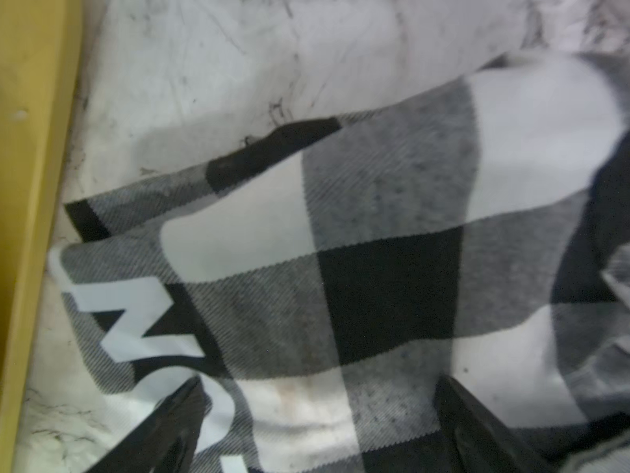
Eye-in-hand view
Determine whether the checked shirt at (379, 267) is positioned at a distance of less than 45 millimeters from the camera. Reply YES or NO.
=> NO
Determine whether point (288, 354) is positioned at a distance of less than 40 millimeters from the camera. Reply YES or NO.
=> NO
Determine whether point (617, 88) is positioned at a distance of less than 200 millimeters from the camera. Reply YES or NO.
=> YES
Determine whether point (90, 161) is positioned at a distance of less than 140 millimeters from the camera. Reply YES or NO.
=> YES
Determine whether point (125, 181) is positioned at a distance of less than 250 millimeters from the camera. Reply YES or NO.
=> YES
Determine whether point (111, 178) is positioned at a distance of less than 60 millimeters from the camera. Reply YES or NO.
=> NO
